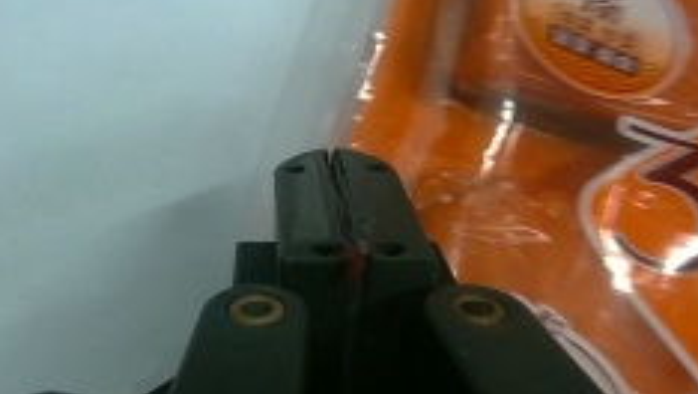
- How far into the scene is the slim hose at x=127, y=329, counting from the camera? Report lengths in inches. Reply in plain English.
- I don't see any slim hose in this image.
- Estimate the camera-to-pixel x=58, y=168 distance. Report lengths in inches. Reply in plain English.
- The depth of pixel x=58, y=168 is 5 inches.
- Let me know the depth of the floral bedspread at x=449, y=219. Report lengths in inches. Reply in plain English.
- This photo doesn't show any floral bedspread.
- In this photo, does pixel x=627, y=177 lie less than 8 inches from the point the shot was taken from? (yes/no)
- yes
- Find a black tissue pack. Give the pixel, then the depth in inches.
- I can't see the black tissue pack here.
